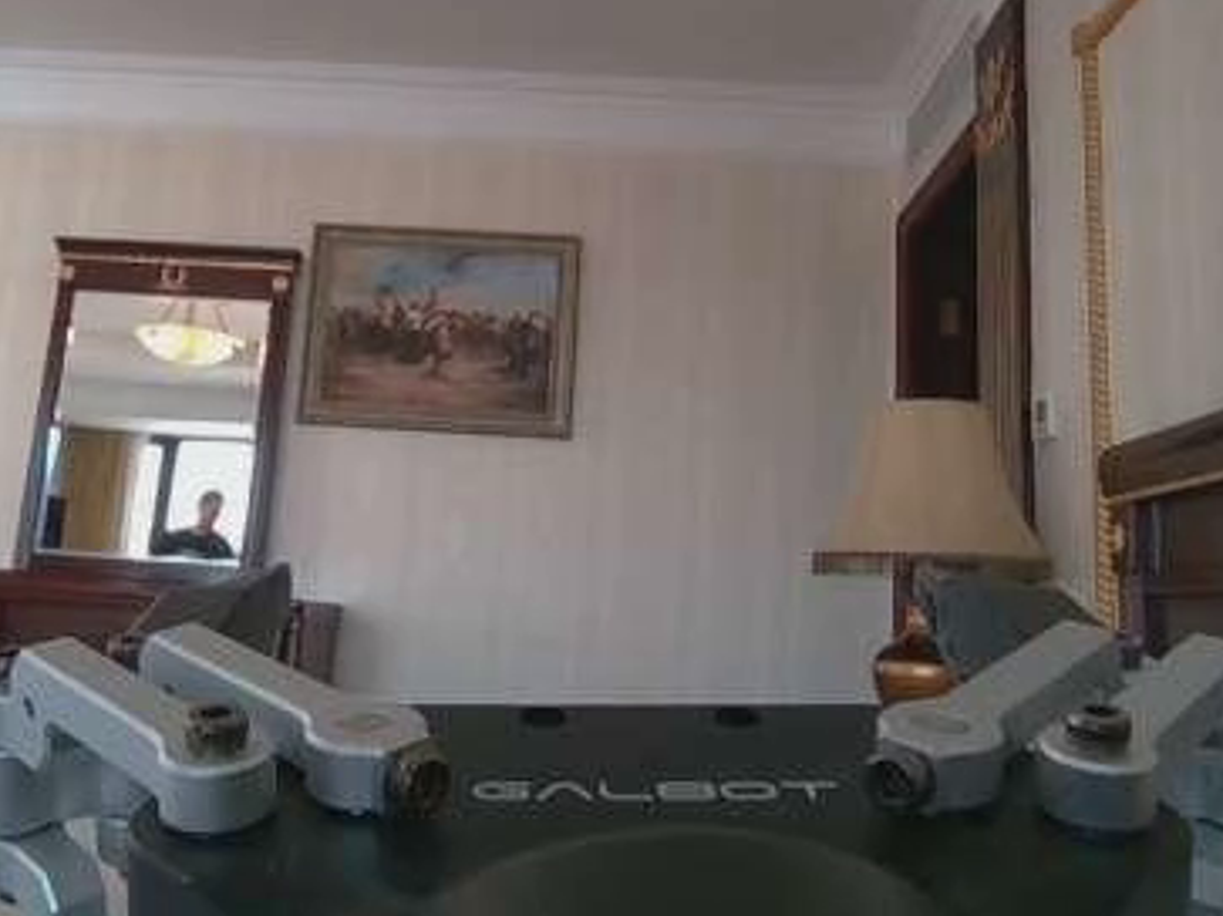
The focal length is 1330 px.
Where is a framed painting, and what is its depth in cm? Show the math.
Location: (436, 328)
Edges: (307, 325), (573, 337)
Size in the image = √((573 - 307)² + (337 - 325)²) = 266 px
Actual size ≈ 78.2 cm
Depth = focal length × actual size / size in the image = 1330 × 78.2 / 266 = 391.0 cm
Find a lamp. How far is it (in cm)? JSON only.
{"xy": [931, 500], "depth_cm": 235.6}
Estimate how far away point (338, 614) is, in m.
3.692
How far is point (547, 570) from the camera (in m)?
3.702
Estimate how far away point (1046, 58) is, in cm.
264.3
